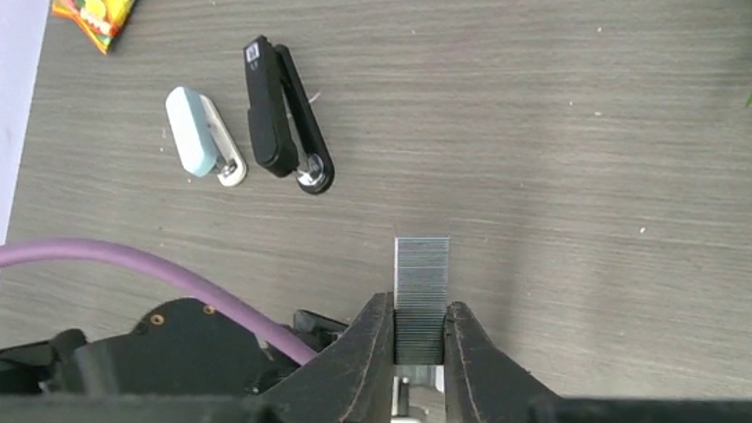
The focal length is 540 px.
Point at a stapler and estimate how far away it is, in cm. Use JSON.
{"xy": [275, 87], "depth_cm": 46.0}
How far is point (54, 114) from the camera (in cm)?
64.5
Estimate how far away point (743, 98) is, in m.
0.358
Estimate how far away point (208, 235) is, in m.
0.531
